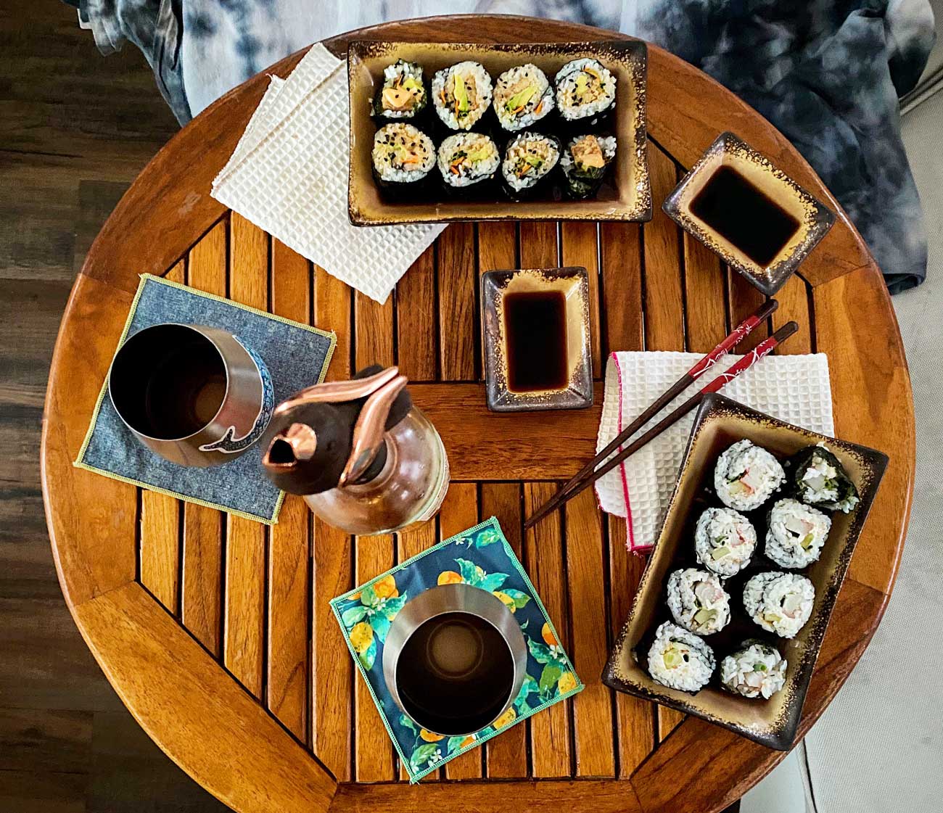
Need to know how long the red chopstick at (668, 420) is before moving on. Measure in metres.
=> Around 0.226 m, longest side.
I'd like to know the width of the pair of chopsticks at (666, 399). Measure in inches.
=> Best guess: 0.8 in.
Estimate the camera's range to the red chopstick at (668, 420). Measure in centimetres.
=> About 79.4 cm from the camera.
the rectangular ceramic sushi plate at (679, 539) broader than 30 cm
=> nope
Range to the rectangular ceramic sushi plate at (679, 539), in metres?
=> Approximately 0.785 m.
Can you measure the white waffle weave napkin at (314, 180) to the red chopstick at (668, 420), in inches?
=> Roughly 11.6 in.
